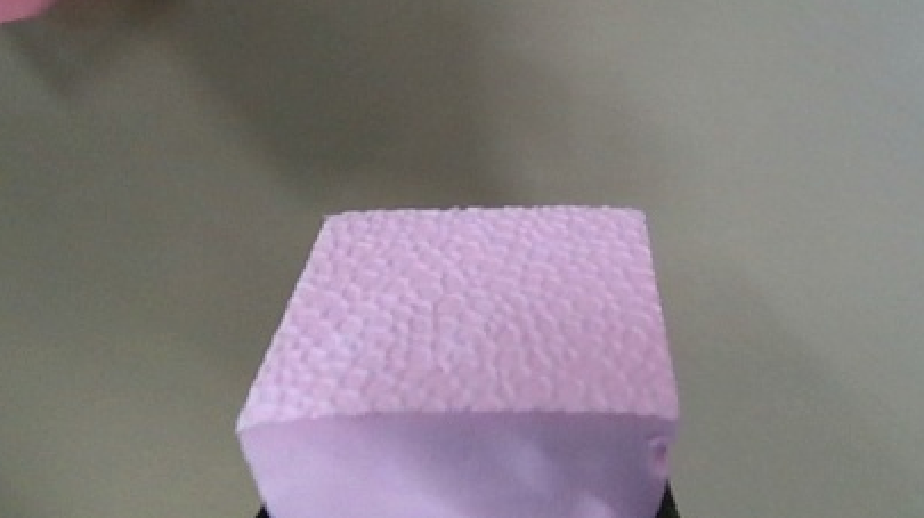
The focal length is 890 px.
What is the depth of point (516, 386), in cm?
11.9
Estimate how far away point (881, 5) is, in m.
0.233
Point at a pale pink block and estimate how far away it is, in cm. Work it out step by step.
Location: (457, 418)
Endpoints: (245, 452), (667, 452)
Apparent size = 667 - 245 = 422 px
Real size ≈ 5.7 cm
Distance = focal length * real size / apparent size = 890 * 5.7 / 422 = 12.0 cm
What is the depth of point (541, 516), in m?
0.120
